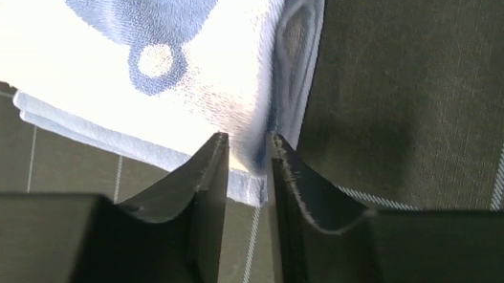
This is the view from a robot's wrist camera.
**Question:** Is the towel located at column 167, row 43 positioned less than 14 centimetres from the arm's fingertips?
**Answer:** yes

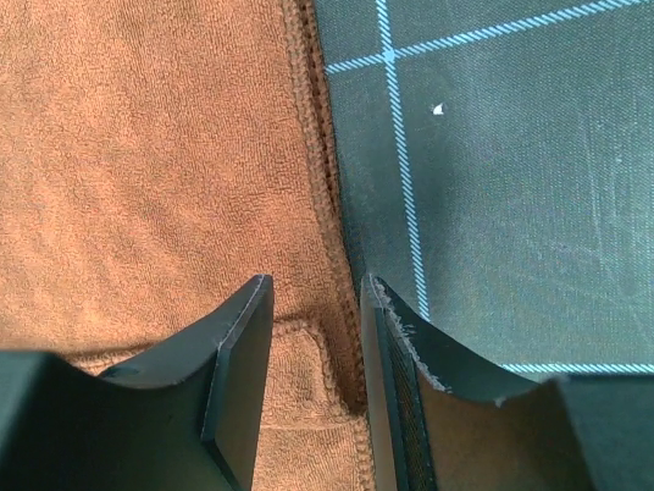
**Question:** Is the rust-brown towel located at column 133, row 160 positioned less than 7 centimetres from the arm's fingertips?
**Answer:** no

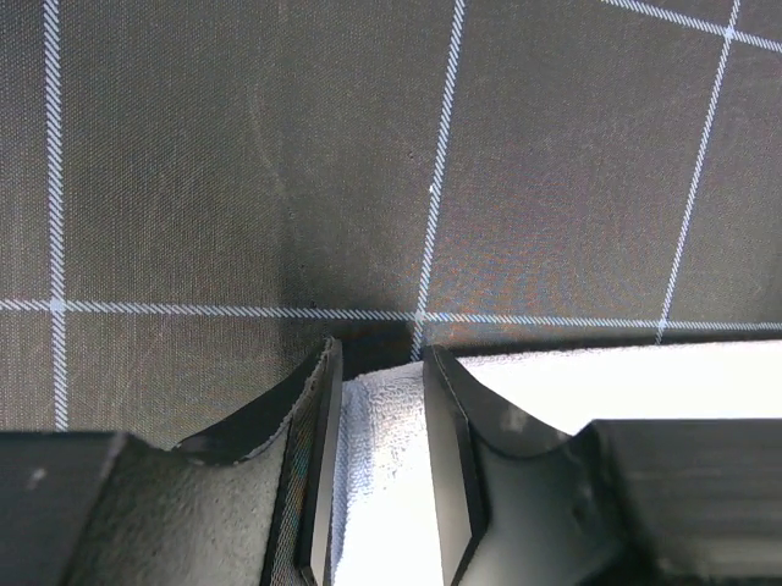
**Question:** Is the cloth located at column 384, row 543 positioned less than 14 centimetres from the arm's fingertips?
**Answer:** yes

